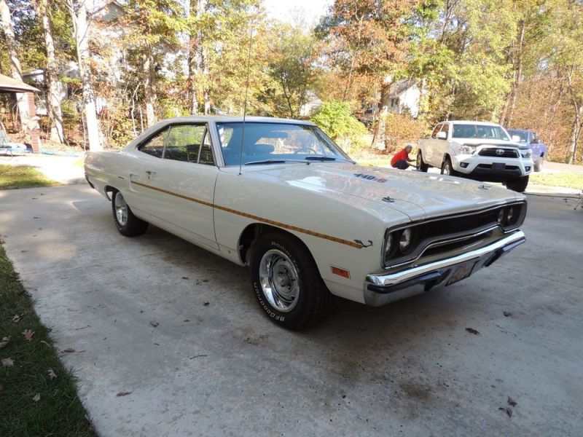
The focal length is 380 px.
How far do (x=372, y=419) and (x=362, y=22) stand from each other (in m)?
19.5

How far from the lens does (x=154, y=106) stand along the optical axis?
56.8 ft

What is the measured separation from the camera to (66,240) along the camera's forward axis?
4828mm

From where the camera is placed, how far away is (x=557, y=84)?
27609mm

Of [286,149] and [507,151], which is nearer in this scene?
[286,149]

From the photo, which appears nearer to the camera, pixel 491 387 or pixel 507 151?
pixel 491 387

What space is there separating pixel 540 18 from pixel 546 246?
91.3 ft

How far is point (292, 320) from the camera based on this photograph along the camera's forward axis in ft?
9.23

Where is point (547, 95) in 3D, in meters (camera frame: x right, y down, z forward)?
(19.40, -9.36, 28.69)

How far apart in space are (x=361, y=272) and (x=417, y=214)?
487 millimetres

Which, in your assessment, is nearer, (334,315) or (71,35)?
(334,315)

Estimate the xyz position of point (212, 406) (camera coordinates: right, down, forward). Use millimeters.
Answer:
(-440, 1043, 2105)

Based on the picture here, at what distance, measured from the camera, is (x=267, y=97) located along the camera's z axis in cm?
2788

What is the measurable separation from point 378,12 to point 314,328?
1986 centimetres

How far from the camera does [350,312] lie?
3258 mm

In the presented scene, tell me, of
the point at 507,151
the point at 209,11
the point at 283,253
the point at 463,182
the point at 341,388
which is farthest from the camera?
the point at 209,11

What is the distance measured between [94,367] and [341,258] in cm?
170

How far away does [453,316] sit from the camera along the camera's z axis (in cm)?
322

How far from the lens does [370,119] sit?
22969mm

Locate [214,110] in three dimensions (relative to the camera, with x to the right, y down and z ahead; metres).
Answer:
(-4.03, -5.67, 19.84)

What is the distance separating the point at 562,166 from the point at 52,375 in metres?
22.8

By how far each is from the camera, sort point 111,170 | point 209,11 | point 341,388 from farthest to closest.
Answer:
point 209,11 → point 111,170 → point 341,388

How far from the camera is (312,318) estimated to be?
8.93 ft
